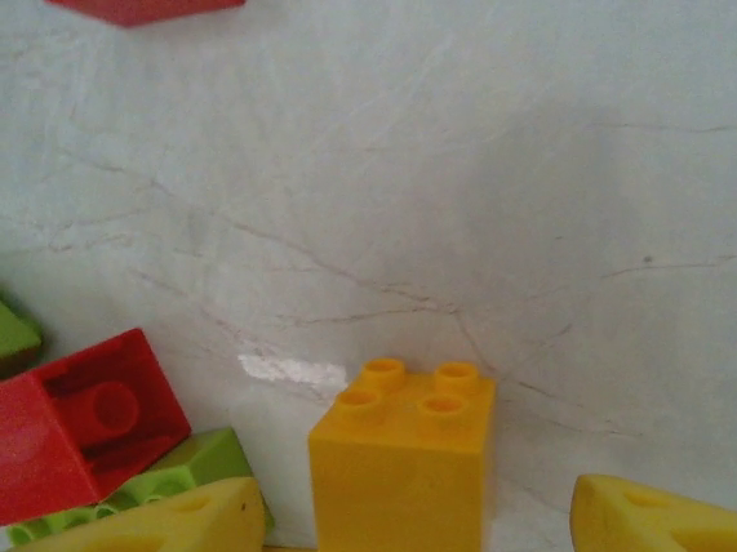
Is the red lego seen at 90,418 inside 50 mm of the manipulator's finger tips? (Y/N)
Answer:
N.
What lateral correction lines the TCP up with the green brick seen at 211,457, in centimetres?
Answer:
5.0 cm left.
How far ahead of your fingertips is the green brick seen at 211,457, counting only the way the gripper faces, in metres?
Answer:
Around 0.027 m.
